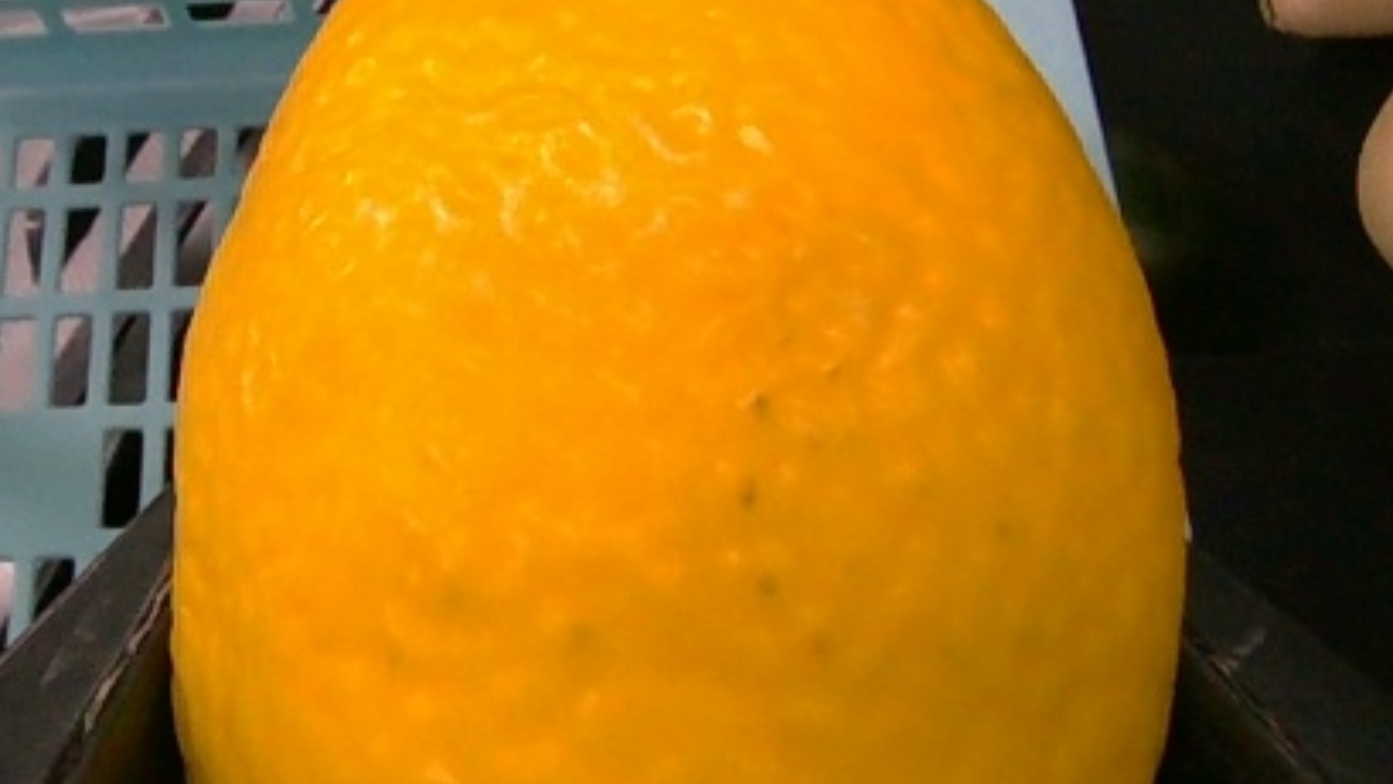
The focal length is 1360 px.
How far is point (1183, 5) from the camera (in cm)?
55.4
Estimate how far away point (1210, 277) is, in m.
0.474
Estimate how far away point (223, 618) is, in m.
0.070
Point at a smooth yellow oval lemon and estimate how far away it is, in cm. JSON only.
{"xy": [669, 431], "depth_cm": 6.2}
